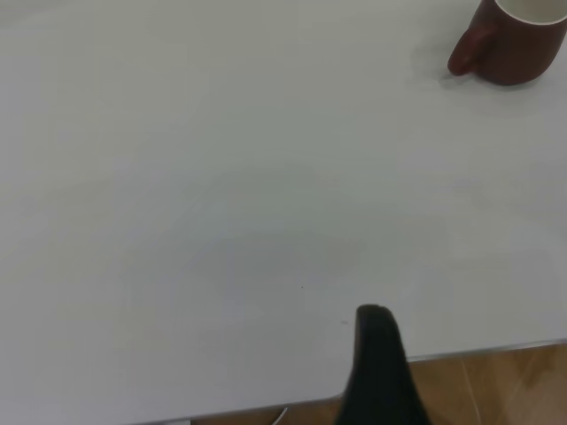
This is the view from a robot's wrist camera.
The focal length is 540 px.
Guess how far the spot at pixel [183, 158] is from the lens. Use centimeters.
55.7 centimeters
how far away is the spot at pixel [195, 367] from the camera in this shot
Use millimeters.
468 millimeters
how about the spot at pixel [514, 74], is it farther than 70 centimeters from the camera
no
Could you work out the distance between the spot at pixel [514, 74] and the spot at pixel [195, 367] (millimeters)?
431 millimeters
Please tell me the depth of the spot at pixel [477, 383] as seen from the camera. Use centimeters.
141.3 centimeters
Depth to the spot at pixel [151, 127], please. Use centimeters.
57.5 centimeters
